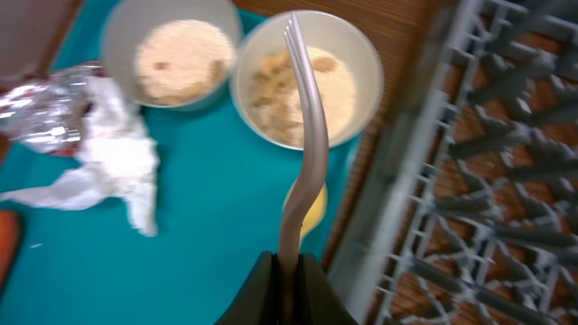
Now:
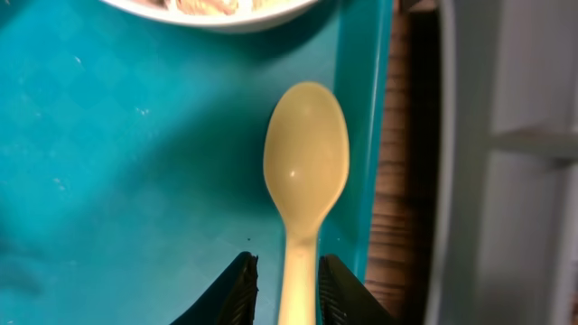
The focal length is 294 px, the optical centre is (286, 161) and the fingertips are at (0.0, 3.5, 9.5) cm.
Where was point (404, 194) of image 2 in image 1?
[338, 232]
